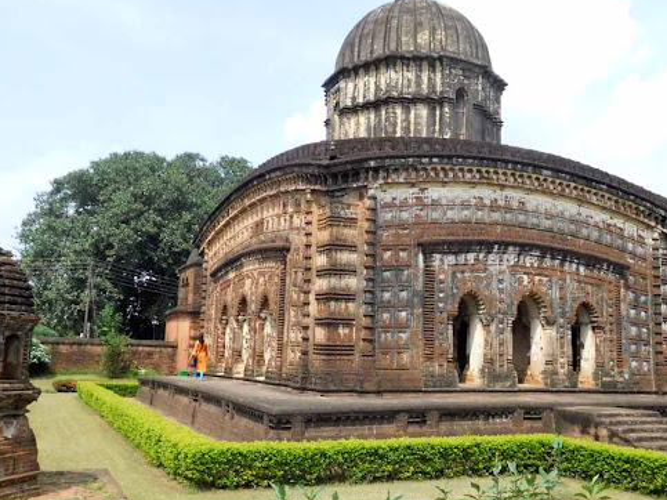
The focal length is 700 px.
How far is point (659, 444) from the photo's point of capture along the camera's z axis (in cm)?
1217

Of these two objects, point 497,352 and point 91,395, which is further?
point 91,395

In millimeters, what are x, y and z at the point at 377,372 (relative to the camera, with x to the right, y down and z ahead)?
(965, 2672, 15194)

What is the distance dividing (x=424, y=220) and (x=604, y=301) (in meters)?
5.67

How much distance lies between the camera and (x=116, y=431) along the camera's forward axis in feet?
53.1

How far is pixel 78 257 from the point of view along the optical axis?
3704cm

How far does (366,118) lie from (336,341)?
8477 mm

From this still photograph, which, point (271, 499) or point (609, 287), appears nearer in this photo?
point (271, 499)

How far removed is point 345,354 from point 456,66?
10.2 m

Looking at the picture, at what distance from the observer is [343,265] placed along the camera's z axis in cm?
1557

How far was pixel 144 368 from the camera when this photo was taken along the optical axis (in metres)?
31.2

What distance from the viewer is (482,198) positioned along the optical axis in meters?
16.7

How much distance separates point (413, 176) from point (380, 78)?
5.85 meters

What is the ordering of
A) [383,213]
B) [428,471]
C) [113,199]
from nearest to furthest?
[428,471] < [383,213] < [113,199]

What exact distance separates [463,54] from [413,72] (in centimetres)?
164

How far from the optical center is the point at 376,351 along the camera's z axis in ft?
50.2

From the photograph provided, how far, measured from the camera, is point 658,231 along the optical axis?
19.9 metres

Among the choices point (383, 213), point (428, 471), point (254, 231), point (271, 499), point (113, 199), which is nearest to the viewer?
point (271, 499)

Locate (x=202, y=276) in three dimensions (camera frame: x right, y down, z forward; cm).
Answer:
(-508, 104, 2690)

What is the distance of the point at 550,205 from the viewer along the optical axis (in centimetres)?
1748

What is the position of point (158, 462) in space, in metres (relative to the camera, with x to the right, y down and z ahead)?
(-3.00, 3.62, 11.77)

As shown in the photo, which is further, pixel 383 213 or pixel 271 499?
pixel 383 213

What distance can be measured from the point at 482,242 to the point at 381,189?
8.72 ft
